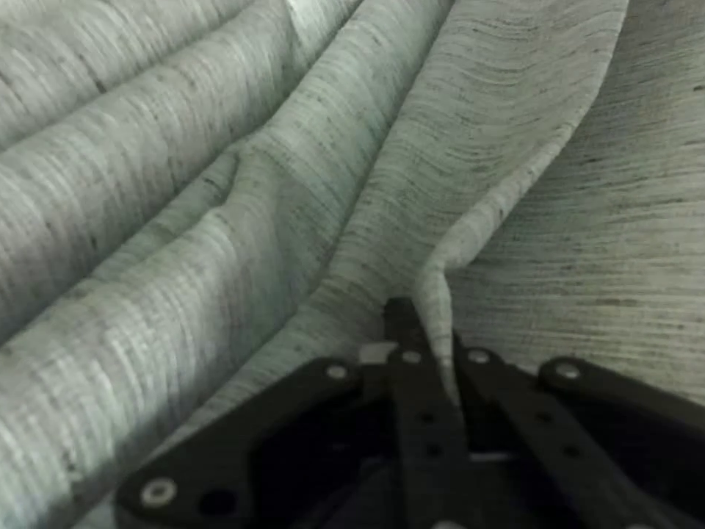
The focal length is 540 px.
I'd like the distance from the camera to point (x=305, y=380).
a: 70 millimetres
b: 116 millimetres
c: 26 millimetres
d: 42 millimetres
b
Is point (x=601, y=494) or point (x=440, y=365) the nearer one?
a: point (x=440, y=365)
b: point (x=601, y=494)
b
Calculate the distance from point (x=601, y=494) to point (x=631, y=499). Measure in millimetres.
4 millimetres.
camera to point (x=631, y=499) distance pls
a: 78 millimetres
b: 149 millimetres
a
